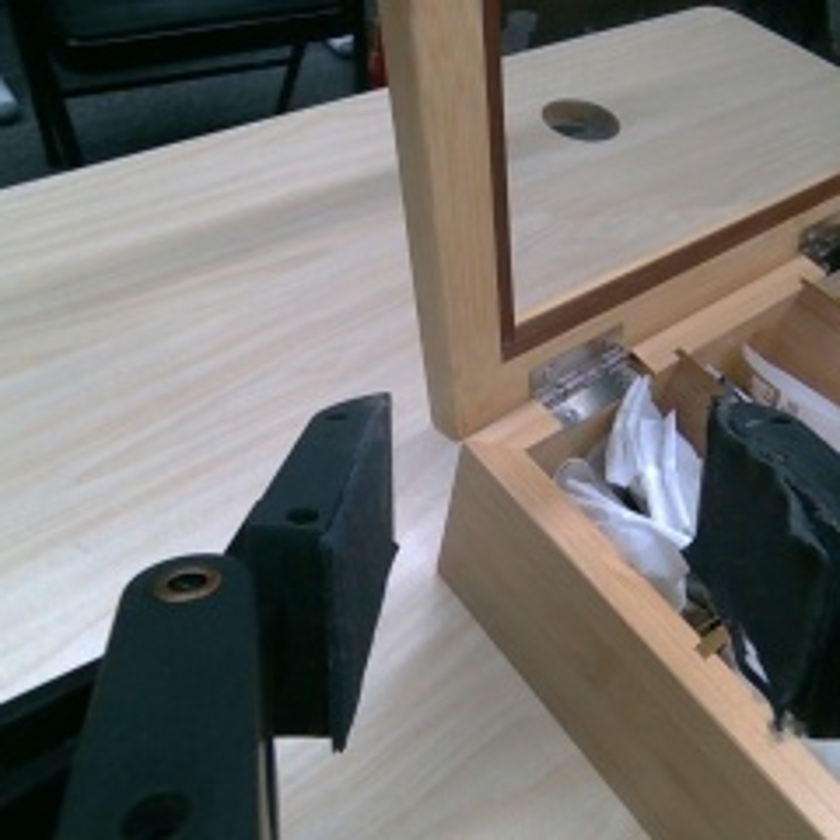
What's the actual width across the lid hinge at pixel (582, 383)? 19 millimeters
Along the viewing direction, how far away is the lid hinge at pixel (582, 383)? 227 millimeters
